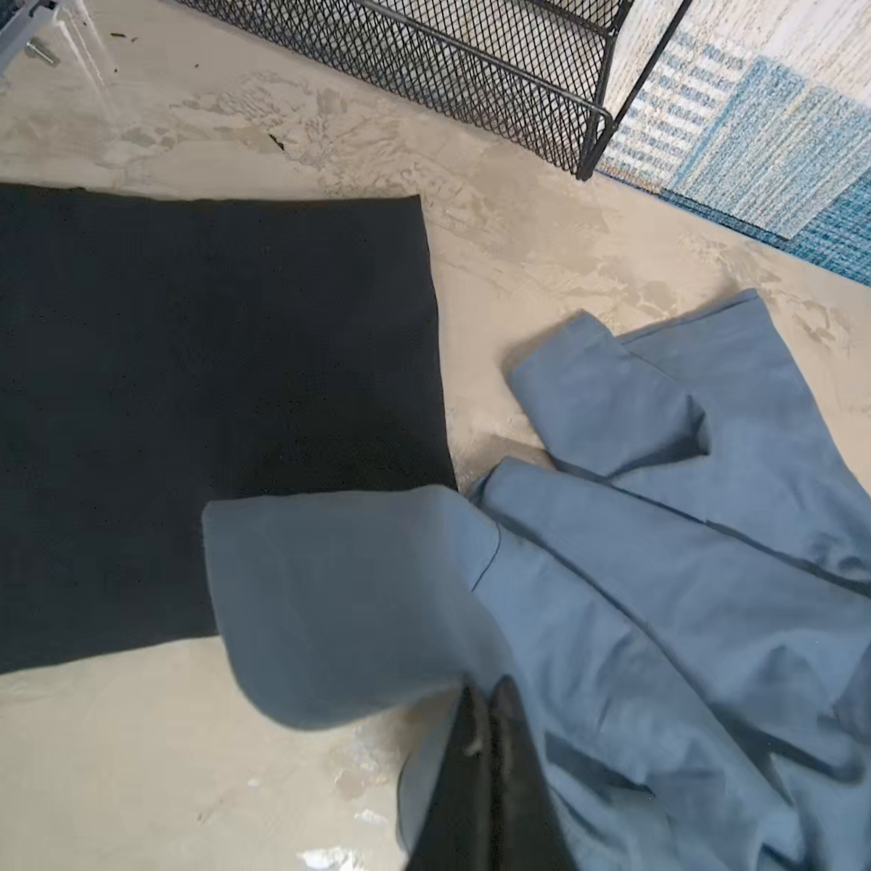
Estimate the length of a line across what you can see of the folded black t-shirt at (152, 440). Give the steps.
Physical span: about 21.9 cm
Edge pixels: (145, 647), (161, 200)
Span in the image = sqrt((161 - 145)^2 + (647 - 200)^2) = 447 px
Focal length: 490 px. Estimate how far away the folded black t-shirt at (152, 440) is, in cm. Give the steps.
Depth = focal length * physical span / span in the image = 490 * 21.9 / 447 = 24.0 cm
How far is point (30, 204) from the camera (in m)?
0.256
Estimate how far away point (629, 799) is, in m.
0.253
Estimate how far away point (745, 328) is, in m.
0.373
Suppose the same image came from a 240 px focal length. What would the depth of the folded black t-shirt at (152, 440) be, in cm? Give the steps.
Depth = focal length * physical span / span in the image = 240 * 21.9 / 447 = 11.8 cm
